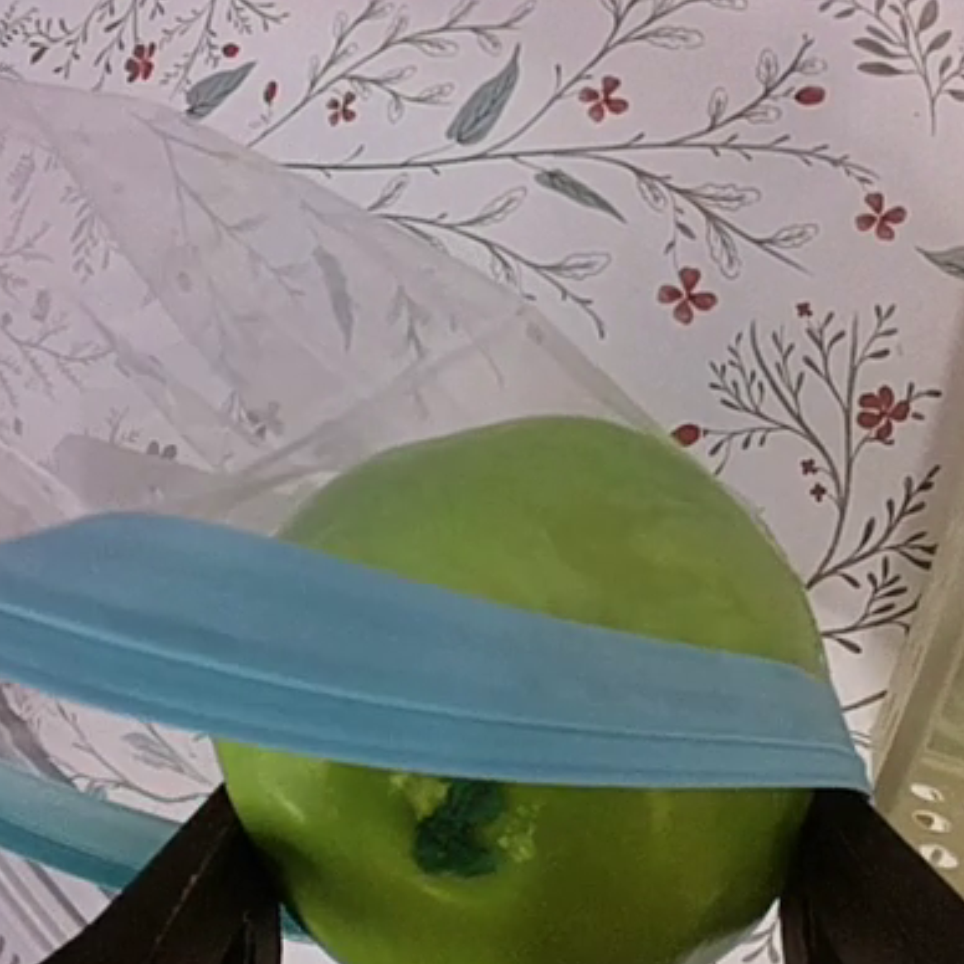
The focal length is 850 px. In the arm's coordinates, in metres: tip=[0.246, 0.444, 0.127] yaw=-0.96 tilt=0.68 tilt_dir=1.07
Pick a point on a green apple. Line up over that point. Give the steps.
Green apple: at (580, 520)
Going straight down, the gripper lands at: (531, 814)
Gap right in the picture ≈ 0.012 m
Gap up in the picture ≈ 0.036 m
Picture right, in the arm's axes = (cos(yaw), sin(yaw)) = (cos(-0.96), sin(-0.96)) = (0.574, -0.819)
Picture up, in the arm's axes = (-sin(yaw), cos(yaw)) = (0.819, 0.574)
Move = gap right × picture right + gap up × picture up = 0.012 × (0.574, -0.819) + 0.036 × (0.819, 0.574) = (0.036, 0.011) m
New position = tip + move = (0.246, 0.444) + (0.036, 0.011) = (0.282, 0.455) m
Distance to move = √(0.036² + 0.011²) = 0.038 m
Already lined up (within 0.02 m)? 0.038 ≥ 0.02, so no
